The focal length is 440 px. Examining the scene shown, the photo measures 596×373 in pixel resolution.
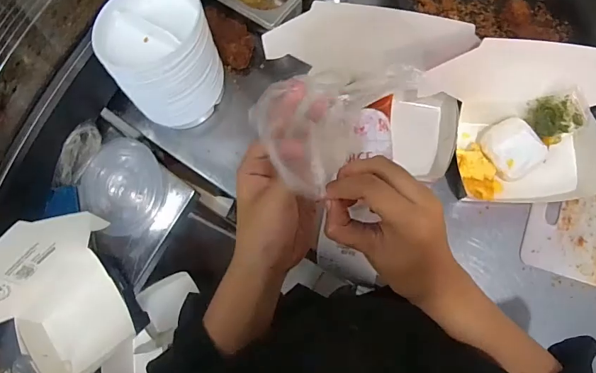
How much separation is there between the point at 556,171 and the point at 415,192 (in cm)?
35.9

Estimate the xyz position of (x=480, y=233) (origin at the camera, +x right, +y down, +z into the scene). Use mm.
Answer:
(234, 62, 527)

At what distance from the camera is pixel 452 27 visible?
421 mm

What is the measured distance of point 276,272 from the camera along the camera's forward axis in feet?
1.082

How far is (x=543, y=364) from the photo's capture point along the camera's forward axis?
0.991ft

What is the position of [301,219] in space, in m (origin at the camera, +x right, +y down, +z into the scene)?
(0.003, 0.025, 0.332)

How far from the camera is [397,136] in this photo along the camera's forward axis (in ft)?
1.857

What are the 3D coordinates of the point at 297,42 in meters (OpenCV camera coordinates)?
(-0.004, -0.168, 0.492)

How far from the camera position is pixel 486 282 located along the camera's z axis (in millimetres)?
509

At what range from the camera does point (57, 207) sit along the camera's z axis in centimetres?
56.0

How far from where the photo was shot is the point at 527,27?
0.511 meters

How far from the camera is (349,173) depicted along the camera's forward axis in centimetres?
29.7

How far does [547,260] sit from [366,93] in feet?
1.191

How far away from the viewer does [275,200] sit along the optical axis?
307mm

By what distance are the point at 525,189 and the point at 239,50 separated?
0.438 metres
